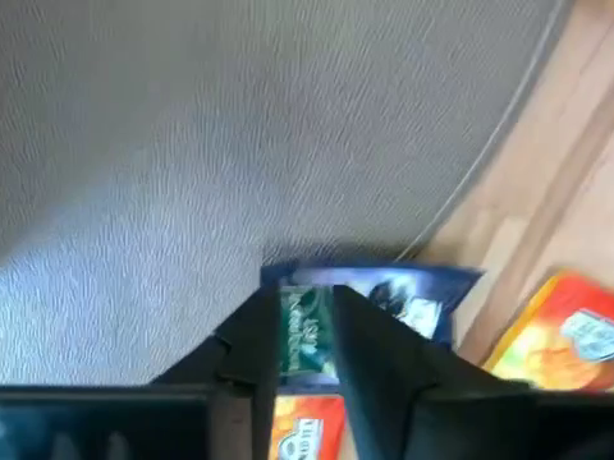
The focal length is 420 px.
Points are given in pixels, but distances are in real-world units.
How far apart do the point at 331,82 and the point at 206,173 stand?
4.8cm

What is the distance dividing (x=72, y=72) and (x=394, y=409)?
0.407 ft

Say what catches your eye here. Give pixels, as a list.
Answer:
- green-labelled sachet (307, 334)

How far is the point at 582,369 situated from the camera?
16.8 centimetres

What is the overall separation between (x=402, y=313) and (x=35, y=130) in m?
0.13

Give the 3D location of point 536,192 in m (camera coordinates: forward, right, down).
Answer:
(0.144, 0.076, -0.013)

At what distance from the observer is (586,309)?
0.16 metres

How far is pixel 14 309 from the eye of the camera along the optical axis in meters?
0.14

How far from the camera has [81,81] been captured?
11.9 cm

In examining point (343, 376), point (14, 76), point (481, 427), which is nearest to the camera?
point (481, 427)

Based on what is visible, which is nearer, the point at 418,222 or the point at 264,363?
the point at 264,363

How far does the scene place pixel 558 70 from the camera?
13.0 centimetres

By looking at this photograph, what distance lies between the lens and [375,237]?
145 millimetres

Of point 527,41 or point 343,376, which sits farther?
point 527,41

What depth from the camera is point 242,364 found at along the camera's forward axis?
0.206 ft

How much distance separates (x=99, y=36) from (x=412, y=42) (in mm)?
91

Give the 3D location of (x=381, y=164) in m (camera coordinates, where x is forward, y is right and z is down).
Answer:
(0.136, 0.024, -0.021)

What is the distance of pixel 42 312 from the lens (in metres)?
0.15
